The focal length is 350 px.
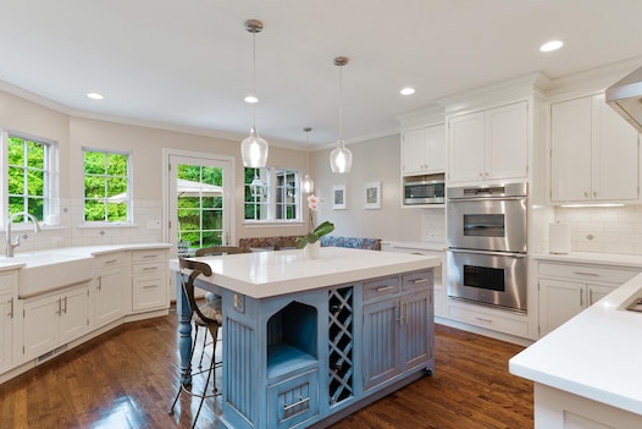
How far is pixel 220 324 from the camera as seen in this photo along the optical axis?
2.18 metres

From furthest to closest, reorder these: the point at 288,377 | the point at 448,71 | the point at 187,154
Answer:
the point at 187,154, the point at 448,71, the point at 288,377

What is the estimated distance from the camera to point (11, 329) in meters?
2.63

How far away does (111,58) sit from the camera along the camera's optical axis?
284 cm

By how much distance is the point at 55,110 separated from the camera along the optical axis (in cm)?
395

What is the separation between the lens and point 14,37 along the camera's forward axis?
2.50m

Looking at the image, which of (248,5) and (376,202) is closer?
(248,5)

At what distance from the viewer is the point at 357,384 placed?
219 cm

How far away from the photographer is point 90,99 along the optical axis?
3.81m

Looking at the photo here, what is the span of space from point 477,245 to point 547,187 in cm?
85

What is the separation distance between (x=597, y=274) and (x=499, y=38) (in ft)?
6.89

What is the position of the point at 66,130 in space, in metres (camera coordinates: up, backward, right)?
(0.99, -4.11, -3.00)

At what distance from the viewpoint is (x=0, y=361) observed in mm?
2539

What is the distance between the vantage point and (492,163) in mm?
3612

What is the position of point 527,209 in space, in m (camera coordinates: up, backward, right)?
(0.04, -3.34, 1.95)

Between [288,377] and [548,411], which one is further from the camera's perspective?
[288,377]

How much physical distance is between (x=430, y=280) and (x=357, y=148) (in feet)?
11.2

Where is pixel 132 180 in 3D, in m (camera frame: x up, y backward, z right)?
(0.45, -4.62, -2.50)

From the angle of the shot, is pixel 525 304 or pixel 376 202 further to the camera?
pixel 376 202

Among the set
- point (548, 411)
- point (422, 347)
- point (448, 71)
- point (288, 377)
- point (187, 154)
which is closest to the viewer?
point (548, 411)

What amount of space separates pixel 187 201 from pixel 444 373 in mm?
4026

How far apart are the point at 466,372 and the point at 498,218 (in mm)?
1542

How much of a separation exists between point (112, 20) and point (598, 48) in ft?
11.5
